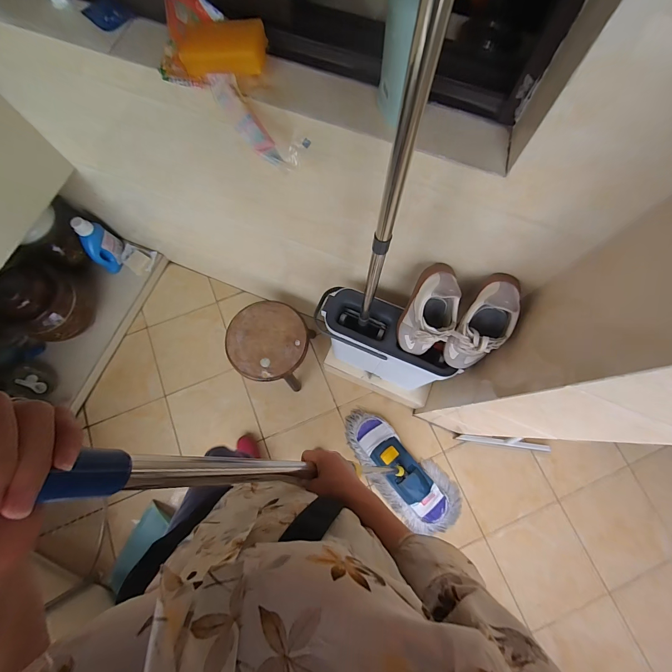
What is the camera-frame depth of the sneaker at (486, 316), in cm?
65.3
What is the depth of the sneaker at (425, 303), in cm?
69.4
